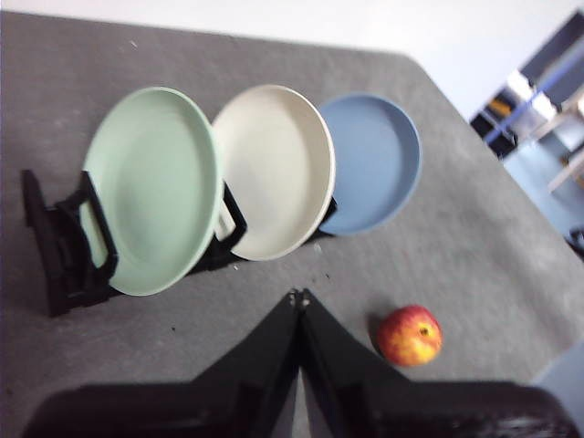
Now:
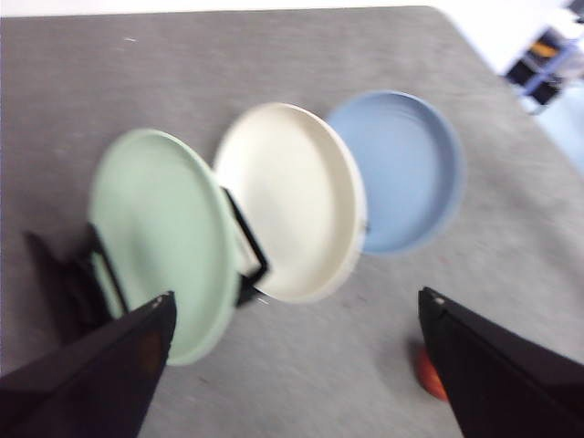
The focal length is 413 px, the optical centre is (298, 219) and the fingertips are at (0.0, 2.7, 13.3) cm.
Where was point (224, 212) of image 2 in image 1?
[215, 161]
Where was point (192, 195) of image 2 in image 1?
[185, 150]
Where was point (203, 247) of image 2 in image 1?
[190, 194]
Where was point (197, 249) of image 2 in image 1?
[184, 196]
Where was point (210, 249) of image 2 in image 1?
[196, 194]
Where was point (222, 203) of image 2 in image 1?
[215, 153]
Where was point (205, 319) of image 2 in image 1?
[181, 260]
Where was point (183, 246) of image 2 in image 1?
[171, 195]
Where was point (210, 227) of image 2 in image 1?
[199, 177]
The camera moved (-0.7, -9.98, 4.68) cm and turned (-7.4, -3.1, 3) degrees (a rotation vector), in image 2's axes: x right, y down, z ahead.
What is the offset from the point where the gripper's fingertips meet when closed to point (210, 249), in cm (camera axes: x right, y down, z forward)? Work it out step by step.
In image 1: (196, 194)
Lens distortion: small
Corrected for the turn = (196, 194) rotated by (7.4, 3.1, -3) degrees = (215, 145)
Disparity in y = 145 − 249 = -104 px
Pixels from centre = 145 − 219 = -74 px
Depth = (focal length × move down − pixels from centre × move ahead) / disparity = (413 × (-9.98) − (-74) × 4.68) / (-104) = (-4121.74 − (-346.32)) / (-104) = -3775.42 / (-104) = 36.3 cm
Right of the camera = (x − centre x) × depth / focal length = (210 − 298) × 36.3 / 413 = -7.7 cm
Down from the camera = (y − centre y) × depth / focal length = (249 − 219) × 36.3 / 413 = 2.6 cm
Offset = (right, down, depth) − fingertips = (-7.7, 2.6, 36.3) − (0.0, 2.7, 13.3) = (-7.7, -0.1, 23.0) cm
Between the fingers? no
